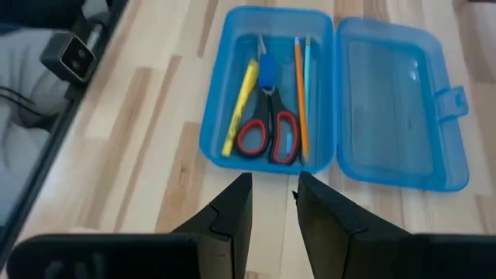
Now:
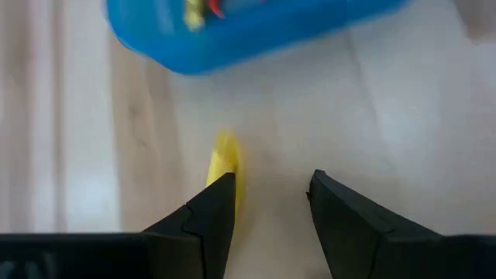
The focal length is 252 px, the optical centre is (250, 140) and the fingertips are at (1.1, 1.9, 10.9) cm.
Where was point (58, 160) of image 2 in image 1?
[132, 179]
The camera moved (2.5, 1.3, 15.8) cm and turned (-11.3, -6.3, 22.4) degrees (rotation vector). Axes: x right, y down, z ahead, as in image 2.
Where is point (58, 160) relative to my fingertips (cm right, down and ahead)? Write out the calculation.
Same point in image 1: (132, 179)
Lens distortion: small
With the camera's turn undone = (132, 179) rotated by (11.3, 6.3, -22.4) degrees = (179, 164)
Shift in x = 179 - 58 = 121 px
Pixels from centre = 179 - 250 = -71 px
Depth = (focal length * move right - pixels from centre * move ahead) / shift = (252 * 2.5 - (-71) * 15.8) / 121 = (630 - (-1121.8)) / 121 = 1751.8 / 121 = 14.5 cm
Right of the camera ≈ -11.2 cm
Down from the camera ≈ 1.2 cm
From the fingertips = (right, down, depth) - fingertips = (-11.2, 1.2, 14.5) - (1.1, 1.9, 10.9) = (-12.3, -0.7, 3.6) cm
Between the fingers? no
